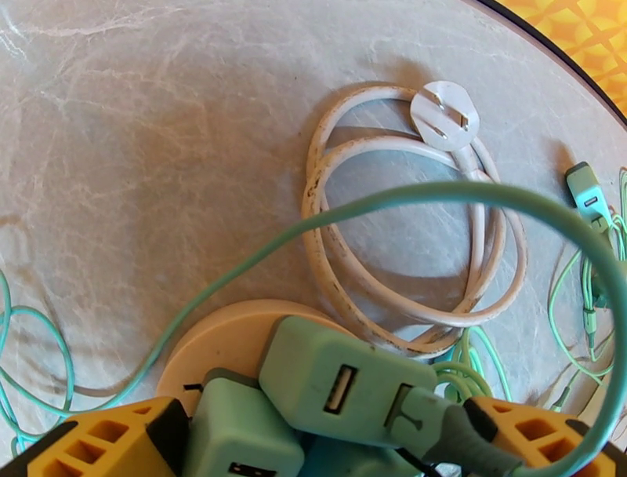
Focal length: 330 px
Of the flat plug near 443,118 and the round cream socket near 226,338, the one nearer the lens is the round cream socket.
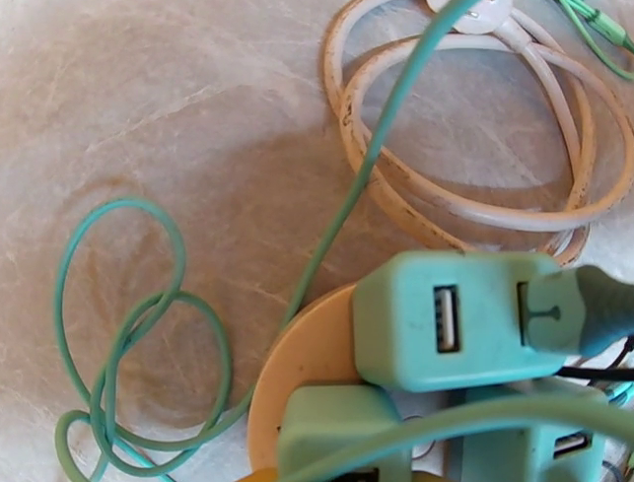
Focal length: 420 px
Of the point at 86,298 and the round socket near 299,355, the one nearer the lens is the round socket near 299,355.
